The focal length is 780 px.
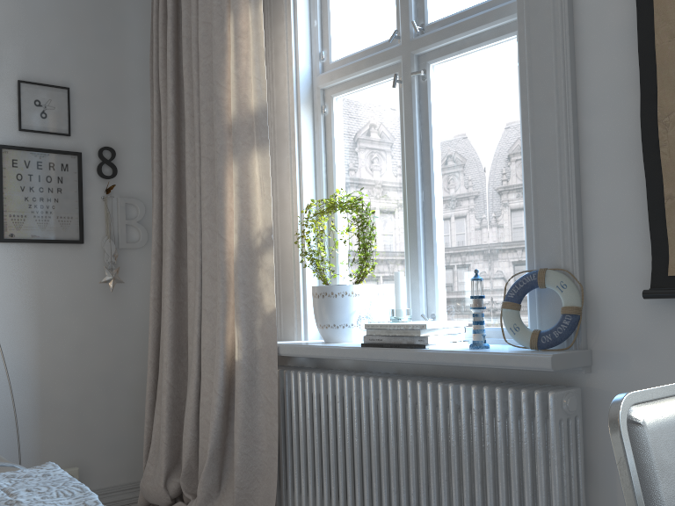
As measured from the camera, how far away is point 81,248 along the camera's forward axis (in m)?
3.53

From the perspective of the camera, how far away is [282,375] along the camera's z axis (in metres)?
2.95

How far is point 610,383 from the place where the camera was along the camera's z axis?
6.73 ft

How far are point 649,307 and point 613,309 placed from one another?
0.32ft

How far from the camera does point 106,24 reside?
369cm

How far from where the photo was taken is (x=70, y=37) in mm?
3571

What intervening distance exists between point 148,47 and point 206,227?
120cm

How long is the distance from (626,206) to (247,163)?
1.46m

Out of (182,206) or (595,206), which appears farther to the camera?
(182,206)

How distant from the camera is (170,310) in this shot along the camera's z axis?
3.25 meters

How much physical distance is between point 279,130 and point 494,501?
169 centimetres

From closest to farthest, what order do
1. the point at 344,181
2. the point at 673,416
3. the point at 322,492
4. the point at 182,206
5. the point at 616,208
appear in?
the point at 673,416 → the point at 616,208 → the point at 322,492 → the point at 344,181 → the point at 182,206

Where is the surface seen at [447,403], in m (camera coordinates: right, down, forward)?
(0.33, 0.45, 2.32)

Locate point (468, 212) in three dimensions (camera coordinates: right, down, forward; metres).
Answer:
(0.43, -0.14, 2.59)

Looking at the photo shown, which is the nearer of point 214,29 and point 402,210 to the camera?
point 402,210

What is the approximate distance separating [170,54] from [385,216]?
123 centimetres

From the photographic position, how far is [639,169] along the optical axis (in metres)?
2.00

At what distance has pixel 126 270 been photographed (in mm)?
3664

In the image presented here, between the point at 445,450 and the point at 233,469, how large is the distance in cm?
104

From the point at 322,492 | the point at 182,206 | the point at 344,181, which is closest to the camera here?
the point at 322,492

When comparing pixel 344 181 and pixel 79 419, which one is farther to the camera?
pixel 79 419

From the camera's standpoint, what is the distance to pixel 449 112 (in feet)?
8.74

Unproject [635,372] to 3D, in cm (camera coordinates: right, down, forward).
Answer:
(77, 31, 200)
